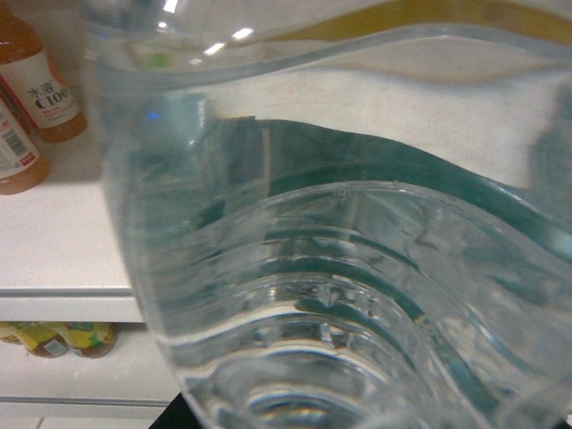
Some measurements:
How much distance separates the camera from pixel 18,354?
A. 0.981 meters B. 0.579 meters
B.
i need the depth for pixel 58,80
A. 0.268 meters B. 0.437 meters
B.
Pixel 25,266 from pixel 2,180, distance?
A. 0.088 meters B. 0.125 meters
B.
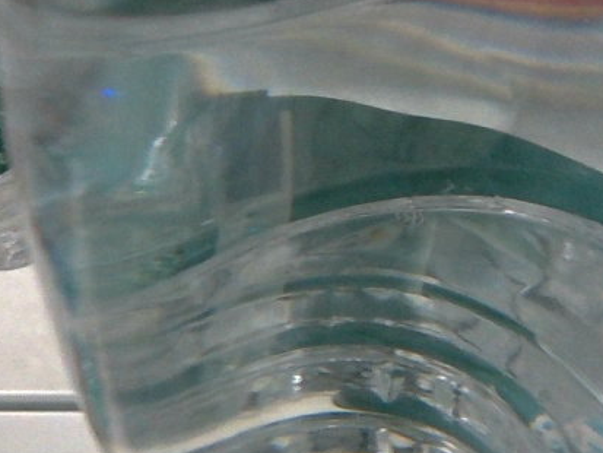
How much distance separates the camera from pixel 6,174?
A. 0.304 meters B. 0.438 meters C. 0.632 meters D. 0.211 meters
A.
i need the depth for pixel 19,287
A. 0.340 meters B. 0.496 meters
A.
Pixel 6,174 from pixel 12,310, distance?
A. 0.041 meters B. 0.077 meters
B.
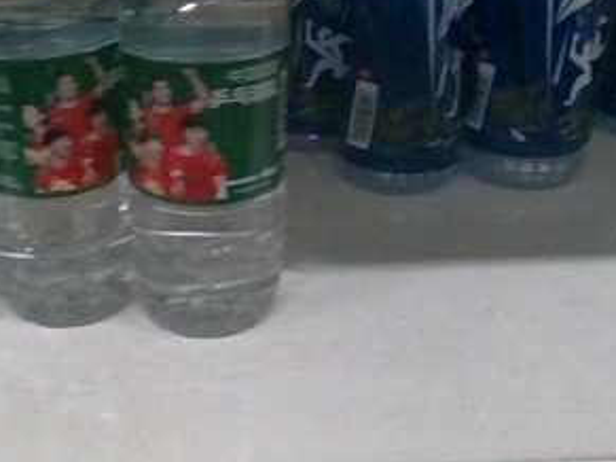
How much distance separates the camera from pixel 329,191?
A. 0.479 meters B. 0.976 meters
A.
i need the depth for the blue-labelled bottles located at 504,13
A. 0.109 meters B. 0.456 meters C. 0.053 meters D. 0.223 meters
B.
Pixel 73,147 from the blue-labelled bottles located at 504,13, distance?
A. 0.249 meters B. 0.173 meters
A.
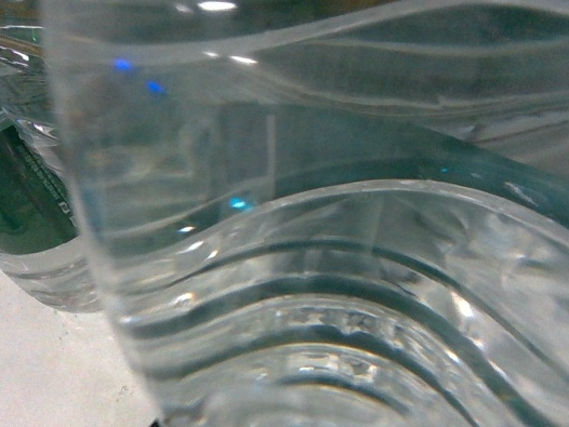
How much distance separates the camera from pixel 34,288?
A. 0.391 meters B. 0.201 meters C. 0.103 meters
B.
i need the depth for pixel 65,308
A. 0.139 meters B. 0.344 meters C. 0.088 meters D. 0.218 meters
D.
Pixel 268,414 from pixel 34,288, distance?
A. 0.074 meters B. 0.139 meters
B.
